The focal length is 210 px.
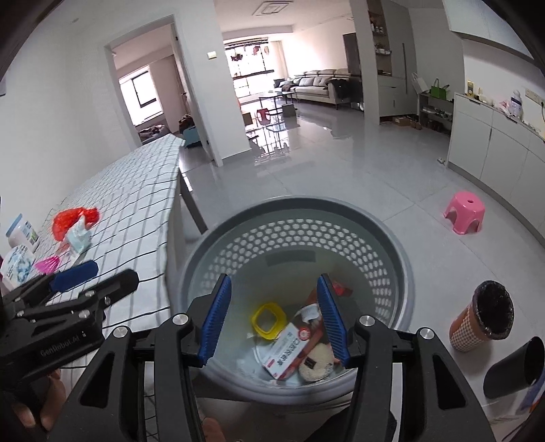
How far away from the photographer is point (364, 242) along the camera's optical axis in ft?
0.851

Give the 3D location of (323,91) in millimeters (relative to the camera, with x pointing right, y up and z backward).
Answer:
(1058, 2980, -3600)

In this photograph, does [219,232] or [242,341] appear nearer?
[219,232]

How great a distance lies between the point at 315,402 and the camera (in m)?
0.113

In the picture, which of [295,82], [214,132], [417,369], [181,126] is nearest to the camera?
[417,369]

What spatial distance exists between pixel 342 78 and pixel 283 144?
2.599 meters

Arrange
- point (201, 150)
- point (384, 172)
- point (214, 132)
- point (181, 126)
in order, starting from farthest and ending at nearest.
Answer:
point (181, 126), point (201, 150), point (214, 132), point (384, 172)

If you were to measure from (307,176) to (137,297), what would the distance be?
1.733 m

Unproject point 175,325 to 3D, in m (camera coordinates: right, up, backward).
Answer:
(-0.038, -0.036, -0.069)

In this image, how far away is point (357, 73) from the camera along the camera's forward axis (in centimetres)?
289.8

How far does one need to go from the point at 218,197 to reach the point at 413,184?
1.690m

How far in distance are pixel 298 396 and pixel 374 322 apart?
0.322ft

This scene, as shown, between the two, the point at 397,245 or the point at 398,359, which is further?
the point at 397,245

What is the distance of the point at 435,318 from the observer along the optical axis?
701 mm

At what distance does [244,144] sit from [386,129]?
80.83 inches

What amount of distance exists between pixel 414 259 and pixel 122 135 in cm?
272.3

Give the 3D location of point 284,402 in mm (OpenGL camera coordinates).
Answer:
(9, -126, -116)

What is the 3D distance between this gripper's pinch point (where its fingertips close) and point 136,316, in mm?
150

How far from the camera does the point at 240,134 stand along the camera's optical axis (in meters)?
2.193

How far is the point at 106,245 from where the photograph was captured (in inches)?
10.64

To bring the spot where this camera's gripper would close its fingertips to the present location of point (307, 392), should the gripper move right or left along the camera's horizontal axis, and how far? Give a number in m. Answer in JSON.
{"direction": "right", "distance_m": 0.024}

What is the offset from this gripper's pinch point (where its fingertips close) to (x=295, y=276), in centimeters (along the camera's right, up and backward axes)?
(3.8, -4.5, -24.4)

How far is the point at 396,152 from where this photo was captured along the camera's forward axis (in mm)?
1885

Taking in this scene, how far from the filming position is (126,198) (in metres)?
0.390

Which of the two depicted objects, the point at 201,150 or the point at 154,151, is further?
the point at 201,150

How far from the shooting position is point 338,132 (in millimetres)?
2536

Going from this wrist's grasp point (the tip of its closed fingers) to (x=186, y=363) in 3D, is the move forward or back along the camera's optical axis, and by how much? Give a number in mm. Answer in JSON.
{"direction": "back", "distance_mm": 69}
